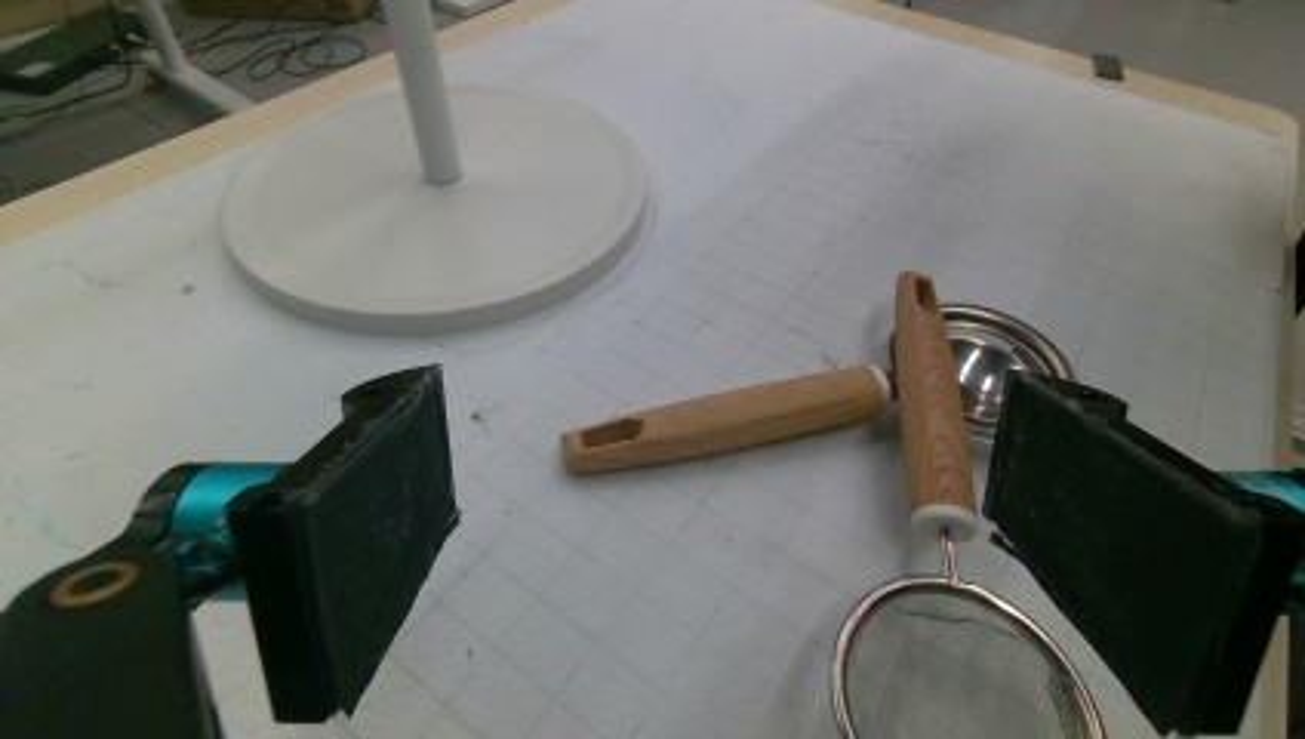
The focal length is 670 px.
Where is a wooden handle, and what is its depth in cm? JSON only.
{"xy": [737, 420], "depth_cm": 23.9}
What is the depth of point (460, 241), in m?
0.307
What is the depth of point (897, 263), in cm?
33.1
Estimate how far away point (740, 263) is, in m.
0.324
